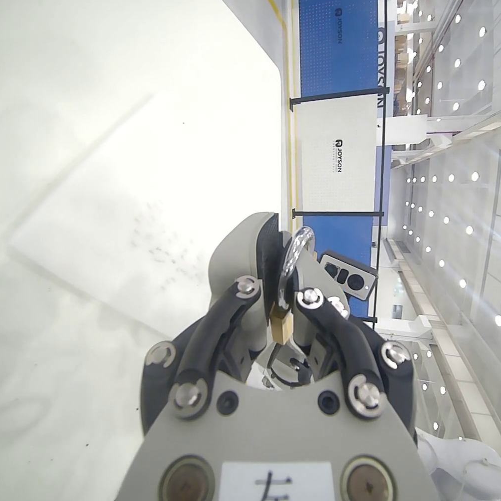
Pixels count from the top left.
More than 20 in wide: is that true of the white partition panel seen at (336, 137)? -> yes
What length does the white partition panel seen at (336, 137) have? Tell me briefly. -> I make the white partition panel seen at (336, 137) about 51.0 in.
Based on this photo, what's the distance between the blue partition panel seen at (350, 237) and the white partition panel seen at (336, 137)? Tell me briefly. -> Straight line: 47.6 in.
